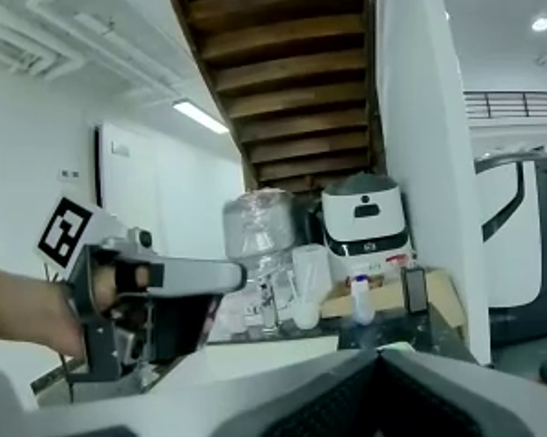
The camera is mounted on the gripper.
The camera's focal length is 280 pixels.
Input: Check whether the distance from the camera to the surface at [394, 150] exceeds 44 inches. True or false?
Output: true
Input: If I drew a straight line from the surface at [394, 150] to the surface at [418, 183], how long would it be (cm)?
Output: about 73 centimetres
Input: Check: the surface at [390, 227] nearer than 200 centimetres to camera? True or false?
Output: true
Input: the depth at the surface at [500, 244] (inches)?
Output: about 40 inches
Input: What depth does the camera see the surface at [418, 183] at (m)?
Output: about 1.45 metres
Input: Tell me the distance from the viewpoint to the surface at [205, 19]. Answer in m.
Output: about 1.70 metres
